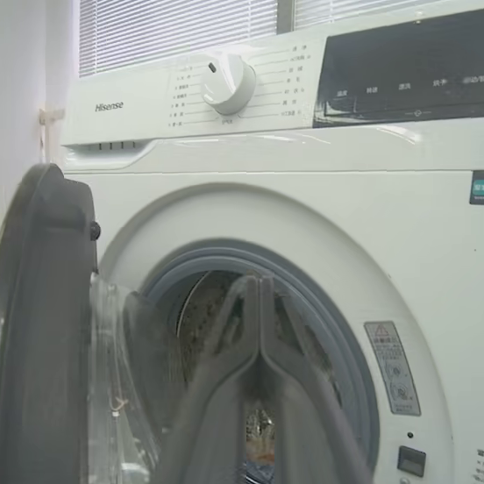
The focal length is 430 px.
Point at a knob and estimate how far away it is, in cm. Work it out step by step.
Pixel: (229, 74)
Endpoints: (228, 53), (228, 115)
Size in pixels = 115 - 53 = 62 px
Physical size ≈ 5.6 cm
Depth = focal length · physical size / size in pixels = 430 · 5.6 / 62 = 38.8 cm
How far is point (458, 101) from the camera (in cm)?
29.7
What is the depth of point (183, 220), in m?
0.45
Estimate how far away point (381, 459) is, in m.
0.35
